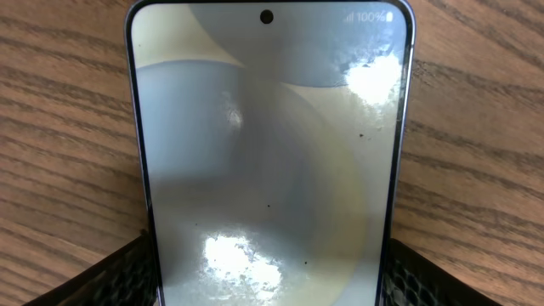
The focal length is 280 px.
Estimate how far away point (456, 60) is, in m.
0.081
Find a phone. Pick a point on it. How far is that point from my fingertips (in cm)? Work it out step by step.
Where the fingertips would meet: pixel (270, 251), depth ≈ 9.5 cm
Phone: pixel (269, 80), depth ≈ 7.5 cm
Ahead = object depth - fingertip depth = 7.5 - 9.5 = -2.0 cm
Right of the fingertips ≈ 0.0 cm
Down from the fingertips ≈ -5.4 cm
Straight-line distance = √(ahead² + right² + down²) = √((-2.0)² + 0.0² + (-5.4)²) = 5.8 cm
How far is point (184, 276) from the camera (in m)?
0.091
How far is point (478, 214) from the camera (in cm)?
9.3
